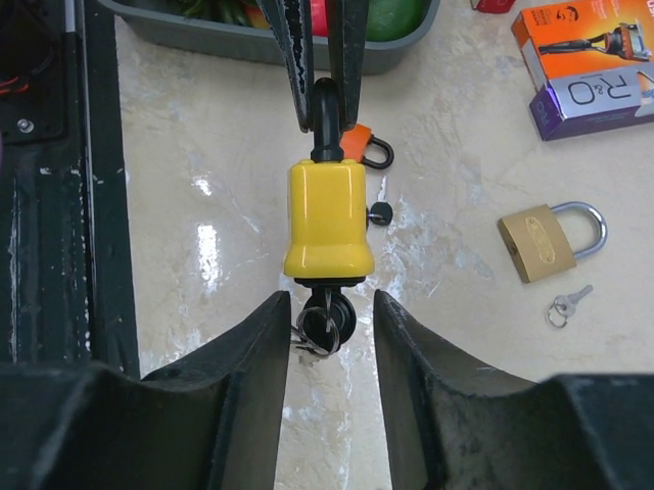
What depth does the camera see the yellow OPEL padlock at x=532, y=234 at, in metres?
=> roughly 0.379 metres
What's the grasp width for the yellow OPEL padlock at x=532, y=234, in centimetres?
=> roughly 6.4 centimetres
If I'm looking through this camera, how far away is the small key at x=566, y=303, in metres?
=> roughly 0.378 metres
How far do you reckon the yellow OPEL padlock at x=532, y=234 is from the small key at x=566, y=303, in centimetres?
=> roughly 7.3 centimetres
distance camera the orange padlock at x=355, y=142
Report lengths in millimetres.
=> roughly 393 millimetres
